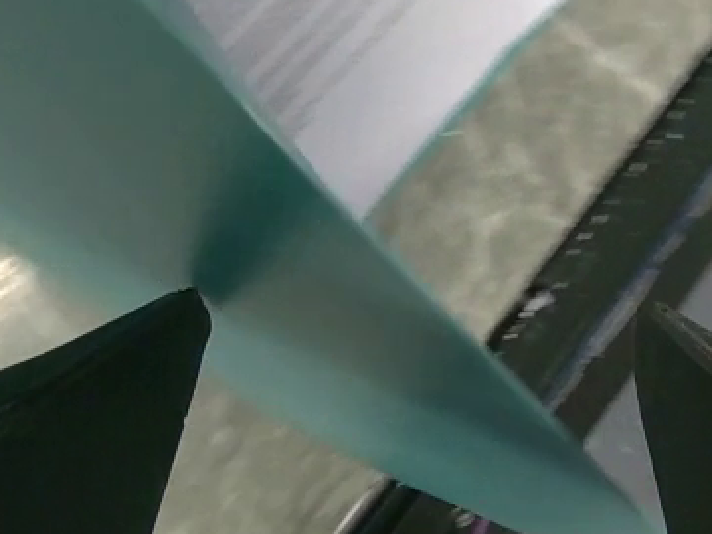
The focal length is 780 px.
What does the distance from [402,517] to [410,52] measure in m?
0.264

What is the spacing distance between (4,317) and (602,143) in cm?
30.2

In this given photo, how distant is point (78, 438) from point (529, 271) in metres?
0.348

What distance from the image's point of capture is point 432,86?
1.151 ft

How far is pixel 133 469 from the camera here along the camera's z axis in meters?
0.125

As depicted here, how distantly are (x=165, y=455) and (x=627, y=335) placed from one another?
405 millimetres

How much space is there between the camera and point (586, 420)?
1.639 ft

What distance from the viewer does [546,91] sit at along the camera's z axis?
15.11 inches

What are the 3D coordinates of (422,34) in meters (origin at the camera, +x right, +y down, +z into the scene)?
(0.030, -0.103, 0.338)

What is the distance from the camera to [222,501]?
393mm

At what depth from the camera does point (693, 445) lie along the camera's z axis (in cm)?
11.1

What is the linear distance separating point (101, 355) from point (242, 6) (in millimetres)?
216

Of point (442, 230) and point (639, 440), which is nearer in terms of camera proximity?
point (442, 230)

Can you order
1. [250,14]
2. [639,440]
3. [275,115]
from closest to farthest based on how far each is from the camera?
1. [250,14]
2. [275,115]
3. [639,440]

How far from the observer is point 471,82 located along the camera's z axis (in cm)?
35.9

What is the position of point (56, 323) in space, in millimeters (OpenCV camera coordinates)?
(-116, 22, 319)

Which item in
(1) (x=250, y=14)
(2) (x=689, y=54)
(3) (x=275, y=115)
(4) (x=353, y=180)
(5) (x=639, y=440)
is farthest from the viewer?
(5) (x=639, y=440)

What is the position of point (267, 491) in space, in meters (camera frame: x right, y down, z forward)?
(-0.043, 0.113, 0.404)

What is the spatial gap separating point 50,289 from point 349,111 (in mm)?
139

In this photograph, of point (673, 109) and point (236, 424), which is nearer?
point (236, 424)

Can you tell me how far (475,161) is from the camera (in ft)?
1.249

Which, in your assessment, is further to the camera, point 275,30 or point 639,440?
point 639,440

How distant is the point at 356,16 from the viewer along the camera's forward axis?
0.321 meters
